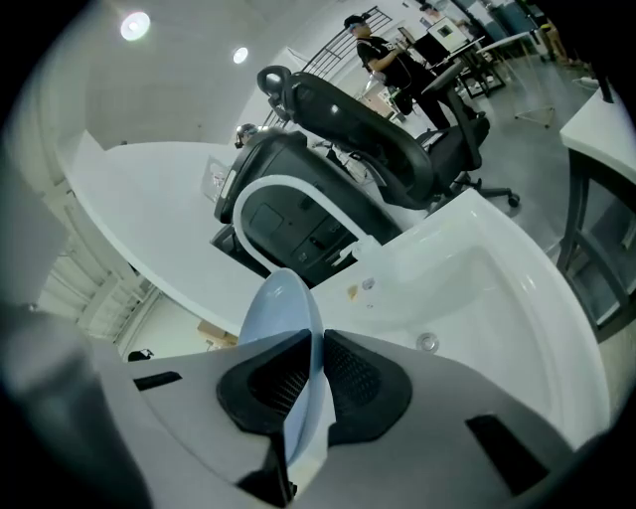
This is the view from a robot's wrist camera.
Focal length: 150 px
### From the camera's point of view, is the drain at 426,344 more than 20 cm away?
Yes.

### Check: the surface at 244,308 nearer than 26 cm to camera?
No.

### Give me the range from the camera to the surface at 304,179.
The surface at 304,179 sits about 55.6 cm away.

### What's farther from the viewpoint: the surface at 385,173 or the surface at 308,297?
That's the surface at 385,173.

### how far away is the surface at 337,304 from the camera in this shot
The camera is 43.5 cm from the surface at 337,304.

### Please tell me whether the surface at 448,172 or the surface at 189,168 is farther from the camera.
The surface at 189,168 is farther.

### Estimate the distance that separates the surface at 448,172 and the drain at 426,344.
Straight line: 57.4 cm.

